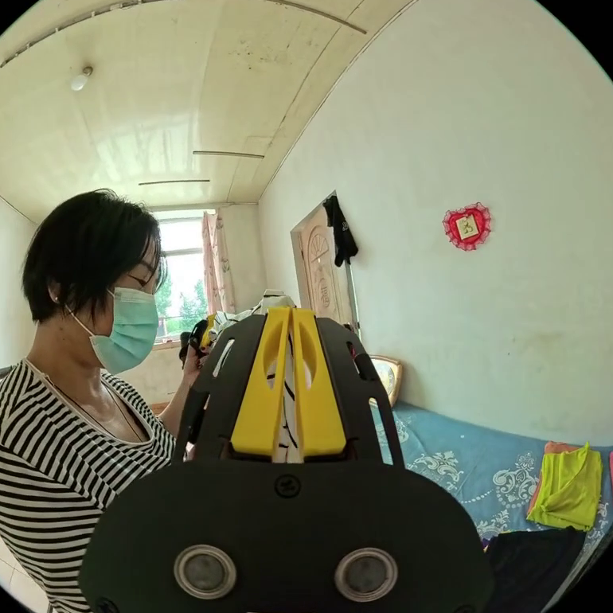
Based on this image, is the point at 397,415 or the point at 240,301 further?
the point at 240,301

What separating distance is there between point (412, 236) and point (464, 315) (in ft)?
2.033

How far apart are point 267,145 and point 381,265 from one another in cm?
230.7

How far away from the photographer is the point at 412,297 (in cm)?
145.9

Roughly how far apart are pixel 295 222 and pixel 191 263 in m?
2.089

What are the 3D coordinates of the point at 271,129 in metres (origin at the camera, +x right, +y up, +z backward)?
(-0.382, 2.190, -2.254)

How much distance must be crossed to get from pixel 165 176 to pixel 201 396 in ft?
12.438

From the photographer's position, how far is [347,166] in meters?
1.854

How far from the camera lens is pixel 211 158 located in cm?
255.4

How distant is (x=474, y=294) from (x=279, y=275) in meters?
2.886

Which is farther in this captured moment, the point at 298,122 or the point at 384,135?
the point at 298,122

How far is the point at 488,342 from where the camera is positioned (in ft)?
3.271

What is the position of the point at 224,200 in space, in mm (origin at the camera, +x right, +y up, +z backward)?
(-1508, 2004, -3748)

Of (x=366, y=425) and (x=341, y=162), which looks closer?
(x=366, y=425)

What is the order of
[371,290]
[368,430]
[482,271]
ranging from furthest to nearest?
[371,290] > [482,271] > [368,430]

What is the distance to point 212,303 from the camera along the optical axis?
3528 millimetres

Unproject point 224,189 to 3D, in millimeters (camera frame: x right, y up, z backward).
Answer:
(-1394, 2040, -3428)

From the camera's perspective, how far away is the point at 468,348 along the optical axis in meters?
1.107

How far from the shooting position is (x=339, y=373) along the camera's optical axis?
8.0 cm

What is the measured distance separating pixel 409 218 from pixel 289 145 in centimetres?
223.5

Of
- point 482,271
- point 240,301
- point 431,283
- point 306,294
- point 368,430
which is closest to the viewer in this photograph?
point 368,430

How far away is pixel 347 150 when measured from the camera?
71.05 inches

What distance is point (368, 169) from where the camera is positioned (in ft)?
5.387
